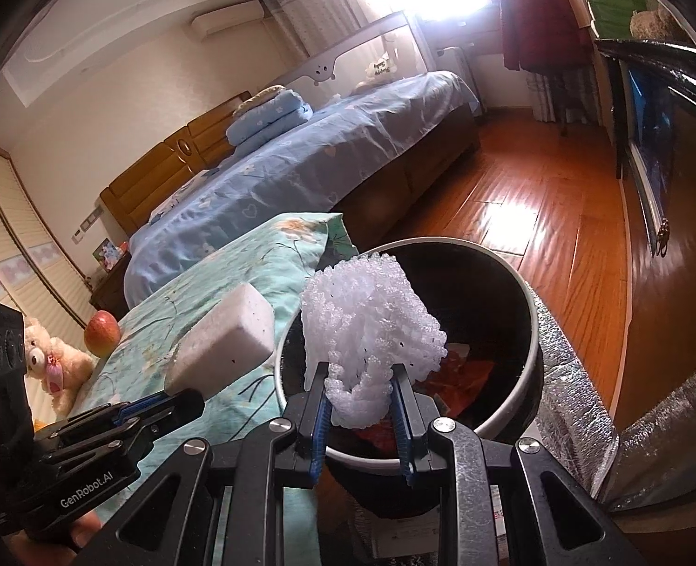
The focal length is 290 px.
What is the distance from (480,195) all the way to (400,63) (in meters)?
1.095

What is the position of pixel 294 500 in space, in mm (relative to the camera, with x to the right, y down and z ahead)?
(-33, 128, 132)

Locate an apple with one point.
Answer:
[102, 334]

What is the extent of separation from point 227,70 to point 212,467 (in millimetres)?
3362

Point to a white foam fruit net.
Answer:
(371, 327)

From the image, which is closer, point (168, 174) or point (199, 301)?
point (199, 301)

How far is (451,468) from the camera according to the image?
5.8cm

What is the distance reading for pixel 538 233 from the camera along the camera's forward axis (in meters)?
0.810

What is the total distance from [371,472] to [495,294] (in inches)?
6.73

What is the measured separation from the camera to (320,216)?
45.7cm

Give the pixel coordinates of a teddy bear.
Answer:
(54, 364)

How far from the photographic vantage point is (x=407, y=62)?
137.6 cm

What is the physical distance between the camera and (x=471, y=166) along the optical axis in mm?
1324

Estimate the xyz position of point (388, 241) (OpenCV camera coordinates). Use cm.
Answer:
(15.9, -16.4, 111.7)

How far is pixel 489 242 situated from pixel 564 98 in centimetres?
158.2

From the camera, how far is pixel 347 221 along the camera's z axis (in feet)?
2.961

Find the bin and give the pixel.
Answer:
(531,364)

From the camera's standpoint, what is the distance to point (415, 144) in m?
1.043

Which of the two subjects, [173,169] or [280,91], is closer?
[280,91]

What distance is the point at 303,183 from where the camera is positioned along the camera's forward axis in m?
0.754

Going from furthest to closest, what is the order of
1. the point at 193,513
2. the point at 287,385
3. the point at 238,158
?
the point at 238,158 → the point at 287,385 → the point at 193,513
